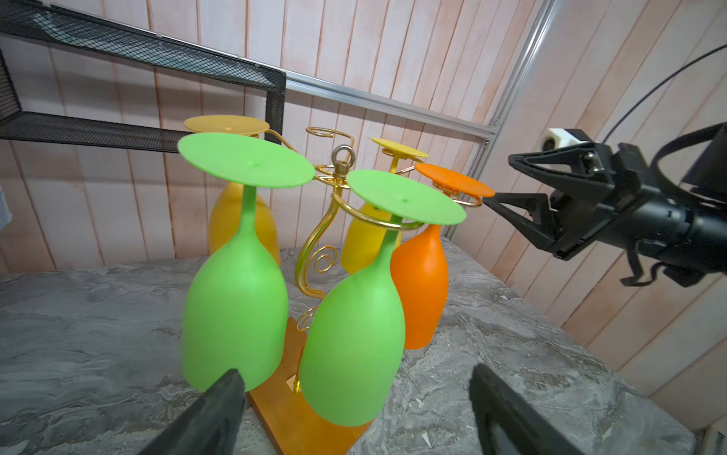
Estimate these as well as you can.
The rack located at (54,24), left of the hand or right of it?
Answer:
left
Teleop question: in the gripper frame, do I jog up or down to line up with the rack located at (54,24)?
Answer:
up
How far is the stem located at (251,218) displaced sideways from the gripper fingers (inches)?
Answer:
left 2.8 inches
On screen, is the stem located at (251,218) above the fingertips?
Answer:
yes
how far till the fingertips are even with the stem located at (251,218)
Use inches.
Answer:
3.8 inches
